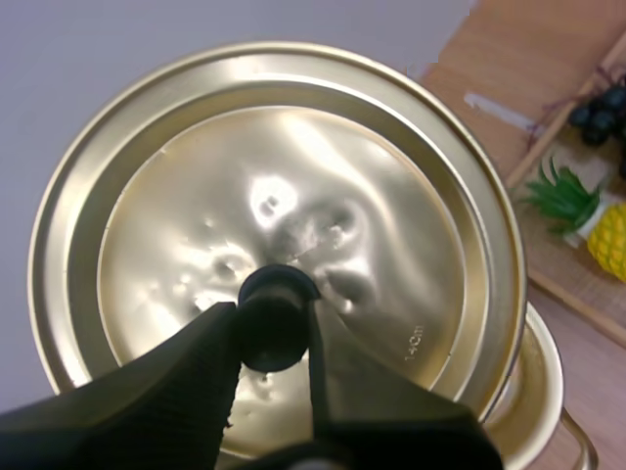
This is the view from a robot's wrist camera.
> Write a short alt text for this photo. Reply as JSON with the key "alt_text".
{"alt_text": "A robot gripper reaching for the dark knob of a shiny gold-toned pot lid, with a toy-like pineapple and dark grapes off to the right"}
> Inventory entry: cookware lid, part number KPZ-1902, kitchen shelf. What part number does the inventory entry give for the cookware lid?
The inventory entry gives the part number KPZ-1902.
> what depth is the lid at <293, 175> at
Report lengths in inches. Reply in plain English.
Somewhere near 5.8 inches.
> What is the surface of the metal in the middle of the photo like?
It is shiny and gold-toned, with several small dents and bright reflections.
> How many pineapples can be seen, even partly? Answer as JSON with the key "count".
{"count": 1}
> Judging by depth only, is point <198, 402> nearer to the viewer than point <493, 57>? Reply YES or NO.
YES.
